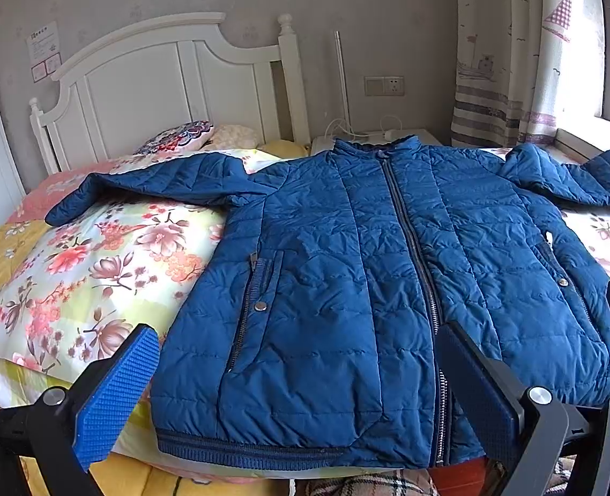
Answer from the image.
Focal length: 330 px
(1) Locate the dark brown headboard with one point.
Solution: There isn't a dark brown headboard in this view.
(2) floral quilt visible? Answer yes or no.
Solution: Yes
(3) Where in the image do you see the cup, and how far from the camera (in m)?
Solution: I don't see any cup in this image.
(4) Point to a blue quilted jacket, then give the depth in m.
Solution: (382, 276), 0.356 m
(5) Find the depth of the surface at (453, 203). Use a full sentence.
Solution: In camera coordinates, the surface at (453, 203) has a depth of 0.465 m.
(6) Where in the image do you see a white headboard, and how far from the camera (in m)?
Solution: (168, 89), 1.301 m
